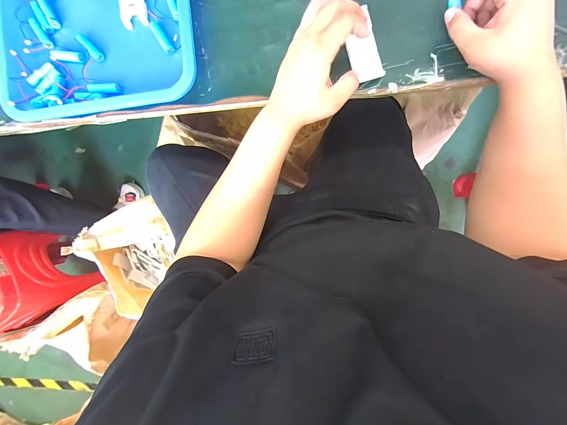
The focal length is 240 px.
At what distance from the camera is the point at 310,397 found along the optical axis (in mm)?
171

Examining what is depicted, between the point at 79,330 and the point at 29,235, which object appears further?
the point at 29,235

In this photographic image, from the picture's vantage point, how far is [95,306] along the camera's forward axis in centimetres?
76.0

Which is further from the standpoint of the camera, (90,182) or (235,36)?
(90,182)

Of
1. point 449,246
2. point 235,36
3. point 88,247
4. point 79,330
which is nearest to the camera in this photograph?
point 449,246

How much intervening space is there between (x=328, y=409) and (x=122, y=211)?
712 millimetres

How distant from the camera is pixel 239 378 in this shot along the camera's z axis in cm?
18.7

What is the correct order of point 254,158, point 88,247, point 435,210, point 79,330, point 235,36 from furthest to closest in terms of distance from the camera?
point 79,330, point 88,247, point 435,210, point 235,36, point 254,158

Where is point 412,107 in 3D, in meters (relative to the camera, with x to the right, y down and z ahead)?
(0.337, -0.274, 0.634)

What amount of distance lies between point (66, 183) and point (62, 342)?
83.6cm

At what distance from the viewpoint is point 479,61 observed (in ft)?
0.98

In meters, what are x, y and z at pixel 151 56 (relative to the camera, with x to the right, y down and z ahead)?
(-0.207, -0.245, 0.381)

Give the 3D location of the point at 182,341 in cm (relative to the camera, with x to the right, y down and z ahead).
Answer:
(-8.8, 11.2, 21.2)

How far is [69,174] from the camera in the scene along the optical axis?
1.22m

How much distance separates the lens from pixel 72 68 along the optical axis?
0.40m

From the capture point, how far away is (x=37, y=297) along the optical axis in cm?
78.3

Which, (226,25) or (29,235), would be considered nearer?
(226,25)

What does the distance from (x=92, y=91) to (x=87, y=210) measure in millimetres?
742

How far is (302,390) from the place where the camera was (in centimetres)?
17.5

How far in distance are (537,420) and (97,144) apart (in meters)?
1.59

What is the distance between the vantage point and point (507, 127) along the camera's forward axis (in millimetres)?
313

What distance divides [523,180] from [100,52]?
64.7cm

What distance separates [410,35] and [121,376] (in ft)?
1.68
